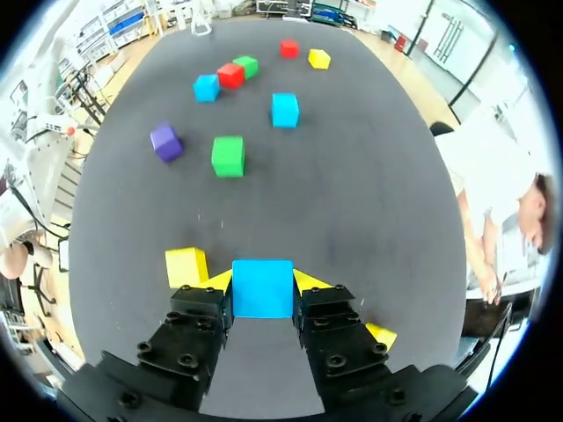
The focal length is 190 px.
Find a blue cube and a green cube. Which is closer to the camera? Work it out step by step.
Blue cube: at (261, 292), depth ≈ 8.0 cm
Green cube: at (228, 154), depth ≈ 17.6 cm
Compare the depths: 8.0 < 17.6
Answer: blue cube
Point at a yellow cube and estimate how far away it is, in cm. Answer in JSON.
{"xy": [186, 265], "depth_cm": 14.1}
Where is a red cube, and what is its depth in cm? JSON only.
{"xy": [231, 76], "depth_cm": 22.6}
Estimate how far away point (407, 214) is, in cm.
19.9
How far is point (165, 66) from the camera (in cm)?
28.2
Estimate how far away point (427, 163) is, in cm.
23.1
